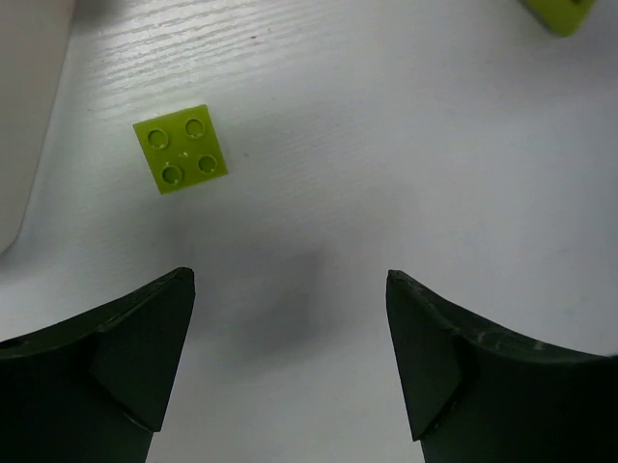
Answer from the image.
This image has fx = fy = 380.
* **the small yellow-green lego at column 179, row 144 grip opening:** 32 millimetres
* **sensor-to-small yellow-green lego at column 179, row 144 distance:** 168 millimetres
